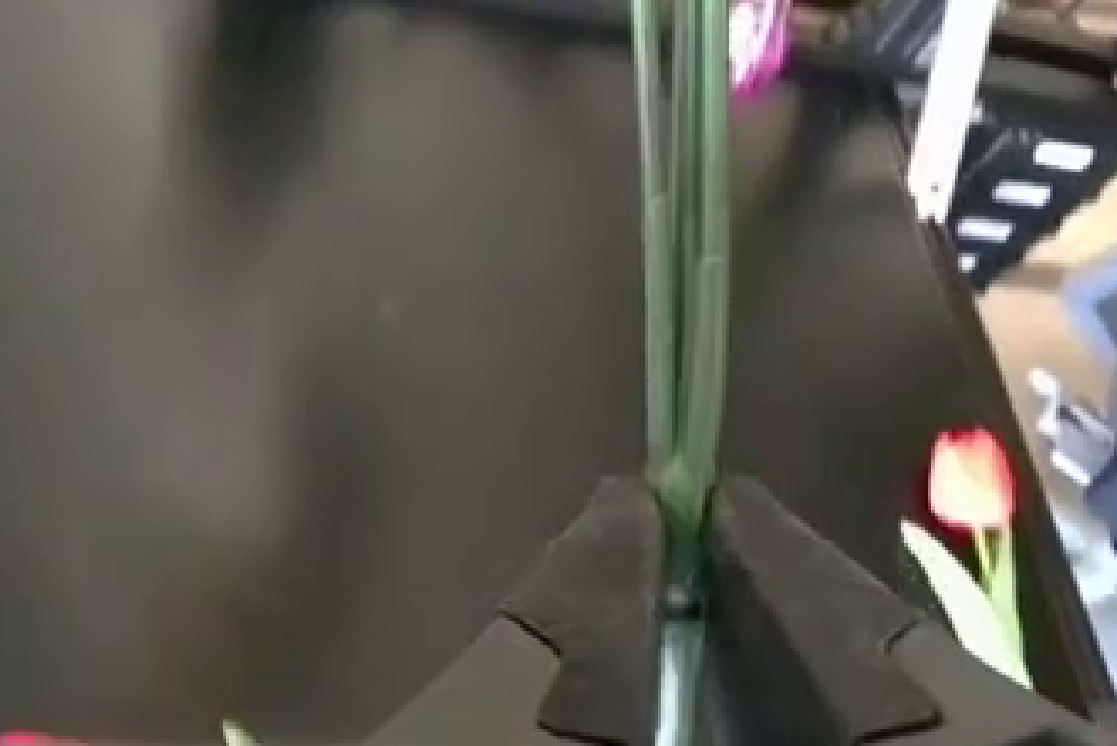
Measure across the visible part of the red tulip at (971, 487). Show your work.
Physical span ≈ 5.0 cm
Endpoints: (971, 430), (971, 531)
Span in pixels = 531 − 430 = 101 px
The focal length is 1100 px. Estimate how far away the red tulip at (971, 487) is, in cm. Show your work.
Distance from the camera = focal length × physical span ÷ span in pixels = 1100 × 5.0 ÷ 101 = 54.5 cm
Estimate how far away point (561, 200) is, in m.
0.537
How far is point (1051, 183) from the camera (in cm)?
78.0
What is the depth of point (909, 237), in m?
0.614
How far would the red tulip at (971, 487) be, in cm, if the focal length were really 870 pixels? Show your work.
Distance from the camera = focal length × physical span ÷ span in pixels = 870 × 5.0 ÷ 101 = 43.1 cm
